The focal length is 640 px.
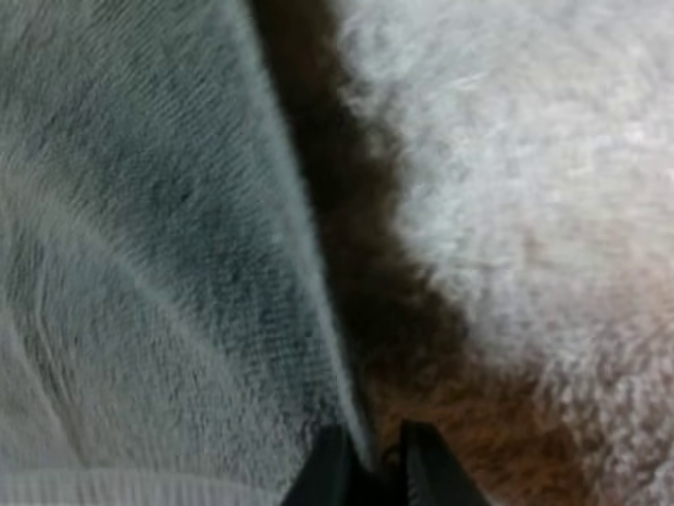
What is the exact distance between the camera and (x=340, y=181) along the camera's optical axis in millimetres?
137

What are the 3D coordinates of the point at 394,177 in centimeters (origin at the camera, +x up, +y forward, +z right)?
(1.8, 13.5, 1.0)

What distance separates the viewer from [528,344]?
122mm

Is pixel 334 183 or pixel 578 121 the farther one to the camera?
pixel 334 183

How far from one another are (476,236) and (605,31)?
0.138 ft

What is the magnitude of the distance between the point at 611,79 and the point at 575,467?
0.068 metres

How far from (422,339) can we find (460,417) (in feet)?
0.064

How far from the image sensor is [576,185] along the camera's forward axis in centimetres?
11.4

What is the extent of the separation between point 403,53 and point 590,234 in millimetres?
50

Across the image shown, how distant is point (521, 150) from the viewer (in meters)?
0.118

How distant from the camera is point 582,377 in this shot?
0.116 meters

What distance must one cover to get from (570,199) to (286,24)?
0.072m

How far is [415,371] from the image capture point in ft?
0.408

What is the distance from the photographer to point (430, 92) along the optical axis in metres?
0.126

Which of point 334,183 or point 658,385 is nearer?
point 658,385

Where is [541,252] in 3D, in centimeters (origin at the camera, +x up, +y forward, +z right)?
(0.2, 11.9, 3.6)

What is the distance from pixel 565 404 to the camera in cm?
11.9

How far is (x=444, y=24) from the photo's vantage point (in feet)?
0.399

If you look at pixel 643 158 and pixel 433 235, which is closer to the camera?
pixel 643 158

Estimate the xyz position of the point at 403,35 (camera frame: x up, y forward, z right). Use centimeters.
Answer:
(4.5, 12.7, 1.2)
